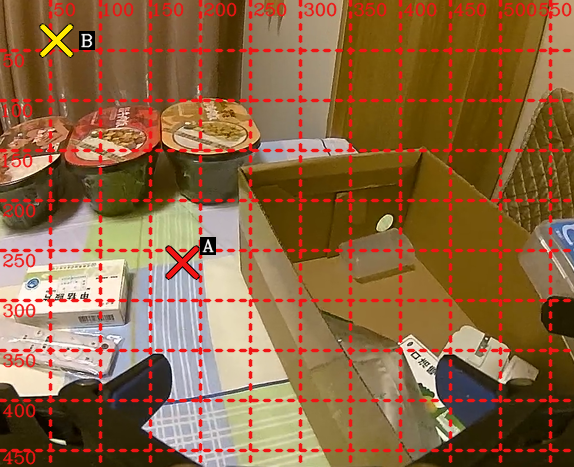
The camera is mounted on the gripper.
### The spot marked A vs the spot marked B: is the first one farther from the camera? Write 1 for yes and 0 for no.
0

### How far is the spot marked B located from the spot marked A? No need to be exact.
1154 mm

